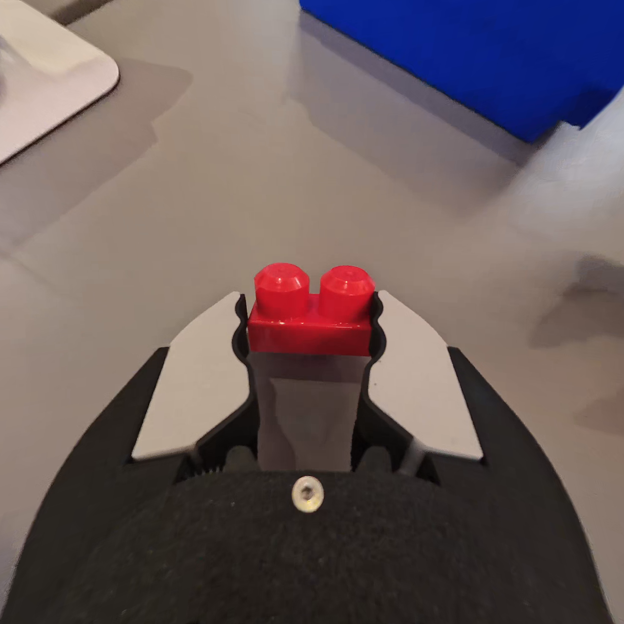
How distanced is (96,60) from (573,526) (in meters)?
0.384

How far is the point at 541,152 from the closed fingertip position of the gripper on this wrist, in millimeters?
249

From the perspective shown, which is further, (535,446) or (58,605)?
(535,446)

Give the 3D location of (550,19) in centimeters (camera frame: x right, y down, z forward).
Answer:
(15.0, -18.5, 16.5)

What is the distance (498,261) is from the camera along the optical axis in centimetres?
19.0

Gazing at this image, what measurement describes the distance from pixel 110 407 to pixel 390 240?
18.1 centimetres

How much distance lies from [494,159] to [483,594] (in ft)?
0.914

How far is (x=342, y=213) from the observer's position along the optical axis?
0.641 ft

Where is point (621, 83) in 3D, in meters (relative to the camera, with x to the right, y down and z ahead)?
(0.196, -0.145, 0.166)

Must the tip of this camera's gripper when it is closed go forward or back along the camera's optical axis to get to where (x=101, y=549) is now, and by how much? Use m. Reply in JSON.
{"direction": "back", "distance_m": 0.100}

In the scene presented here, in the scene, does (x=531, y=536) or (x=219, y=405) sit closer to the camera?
(x=531, y=536)

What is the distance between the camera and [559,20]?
163 millimetres

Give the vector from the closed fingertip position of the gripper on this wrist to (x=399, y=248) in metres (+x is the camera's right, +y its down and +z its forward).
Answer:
(0.064, -0.037, 0.046)

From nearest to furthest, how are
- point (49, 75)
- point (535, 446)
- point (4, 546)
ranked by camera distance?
point (535, 446) < point (4, 546) < point (49, 75)

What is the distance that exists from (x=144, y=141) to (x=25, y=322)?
0.503 ft

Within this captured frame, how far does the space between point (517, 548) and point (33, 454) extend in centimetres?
20.8

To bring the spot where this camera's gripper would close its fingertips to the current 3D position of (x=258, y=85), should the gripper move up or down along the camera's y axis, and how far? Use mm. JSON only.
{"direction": "up", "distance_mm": 190}

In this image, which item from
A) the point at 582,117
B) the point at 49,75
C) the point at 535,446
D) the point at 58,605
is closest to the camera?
the point at 58,605

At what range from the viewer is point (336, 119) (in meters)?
0.223

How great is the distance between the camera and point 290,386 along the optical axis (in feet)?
0.513

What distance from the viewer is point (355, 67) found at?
0.244m

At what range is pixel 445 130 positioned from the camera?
226 millimetres

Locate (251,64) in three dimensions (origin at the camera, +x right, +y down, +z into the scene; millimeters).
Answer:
(-55, -225, 238)

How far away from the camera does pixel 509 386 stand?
0.536ft

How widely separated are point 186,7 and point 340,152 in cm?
22.6

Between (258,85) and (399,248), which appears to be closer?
(399,248)

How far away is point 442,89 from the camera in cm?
23.8
